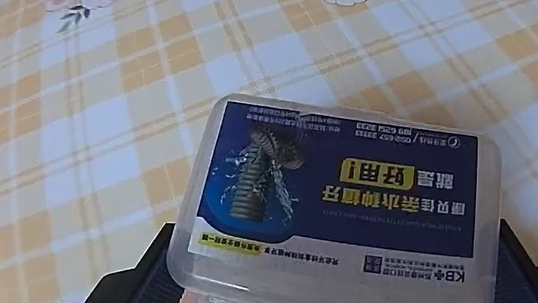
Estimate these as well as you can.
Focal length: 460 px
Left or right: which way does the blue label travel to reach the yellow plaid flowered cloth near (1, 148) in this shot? left
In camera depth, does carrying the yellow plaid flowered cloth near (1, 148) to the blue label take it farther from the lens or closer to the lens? closer
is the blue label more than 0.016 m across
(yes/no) yes
